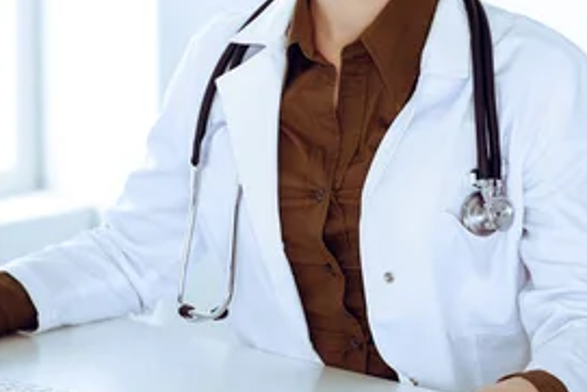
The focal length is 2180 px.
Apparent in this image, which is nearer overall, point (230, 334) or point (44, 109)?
point (230, 334)

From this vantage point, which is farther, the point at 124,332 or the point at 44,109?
the point at 44,109

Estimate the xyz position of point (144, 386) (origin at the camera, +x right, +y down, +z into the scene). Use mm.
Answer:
(-138, 176, 2032)

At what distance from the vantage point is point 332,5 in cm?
227

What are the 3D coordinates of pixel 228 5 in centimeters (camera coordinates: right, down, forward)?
(-11, -33, 380)

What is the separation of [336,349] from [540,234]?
0.88 ft

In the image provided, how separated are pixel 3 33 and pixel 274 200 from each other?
1680 millimetres

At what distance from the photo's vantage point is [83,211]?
3760 millimetres

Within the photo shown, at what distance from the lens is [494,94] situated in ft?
7.02

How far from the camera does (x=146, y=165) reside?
93.1 inches

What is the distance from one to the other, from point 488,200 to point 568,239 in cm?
9

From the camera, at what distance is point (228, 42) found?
232cm

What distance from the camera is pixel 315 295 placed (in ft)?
7.37

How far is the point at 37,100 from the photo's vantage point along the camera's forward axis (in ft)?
12.7

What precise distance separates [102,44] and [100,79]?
6 centimetres

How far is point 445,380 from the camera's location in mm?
2174

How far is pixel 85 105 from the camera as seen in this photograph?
379 centimetres

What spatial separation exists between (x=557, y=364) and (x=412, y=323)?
27 centimetres

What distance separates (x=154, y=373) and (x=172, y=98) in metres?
0.40

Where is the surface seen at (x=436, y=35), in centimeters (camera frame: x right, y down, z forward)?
(14, -16, 219)
